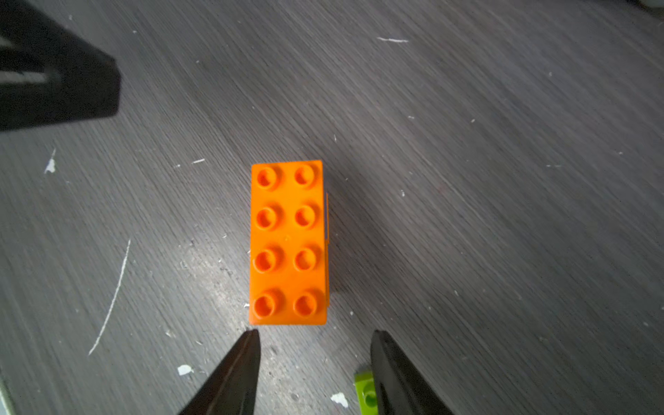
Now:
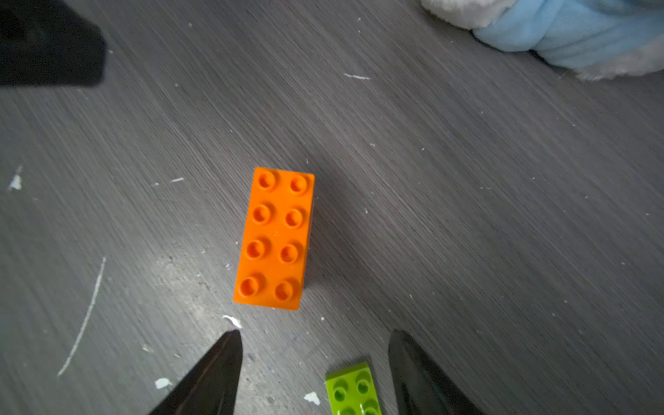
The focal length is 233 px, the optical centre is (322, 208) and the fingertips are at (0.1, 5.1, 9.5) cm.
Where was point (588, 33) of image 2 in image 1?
out of view
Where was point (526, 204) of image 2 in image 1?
[610, 185]
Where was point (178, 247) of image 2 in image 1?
[200, 231]
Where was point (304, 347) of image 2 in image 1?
[331, 343]
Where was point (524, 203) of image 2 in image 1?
[606, 184]
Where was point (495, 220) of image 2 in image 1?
[566, 205]
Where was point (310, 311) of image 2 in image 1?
[337, 303]
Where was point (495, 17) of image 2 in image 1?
out of view
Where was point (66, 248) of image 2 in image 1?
[95, 230]
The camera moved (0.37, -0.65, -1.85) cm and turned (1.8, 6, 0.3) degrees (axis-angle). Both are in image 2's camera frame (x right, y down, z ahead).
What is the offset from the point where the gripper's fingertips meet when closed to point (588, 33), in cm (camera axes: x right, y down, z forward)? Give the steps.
Match in image 1: out of view, so can't triangulate
Depth ≈ 15.3 cm
Right of the camera ≈ 17.6 cm
Down from the camera ≈ -10.8 cm
Offset = (right, down, depth) - fingertips = (17.6, -10.8, 15.3) - (0.1, 5.1, 9.5) = (17.5, -15.9, 5.8) cm
Between the fingers? no
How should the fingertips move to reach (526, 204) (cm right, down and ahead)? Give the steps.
Match in image 1: (610, 185)
Lens distortion: small
With the camera's turn undone = (610, 185) rotated by (-1.8, -6, -0.3) degrees = (555, 193)
Parallax in x = 555 - 526 = 29 px
Pixels from centre = 555 - 322 = 233 px
Depth = (focal length · move right - pixels from centre · move ahead) / parallax = (233 · 0.37 - 233 · (-1.85)) / 29 = (86.21 - (-431.05)) / 29 = 517.26 / 29 = 17.8 cm
Right of the camera = (x - centre x) · depth / focal length = (526 - 322) · 17.8 / 233 = 15.6 cm
Down from the camera = (y - centre y) · depth / focal length = (204 - 208) · 17.8 / 233 = -0.3 cm
Offset = (right, down, depth) - fingertips = (15.6, -0.3, 17.8) - (0.1, 5.1, 9.5) = (15.5, -5.4, 8.3) cm
Between the fingers? no
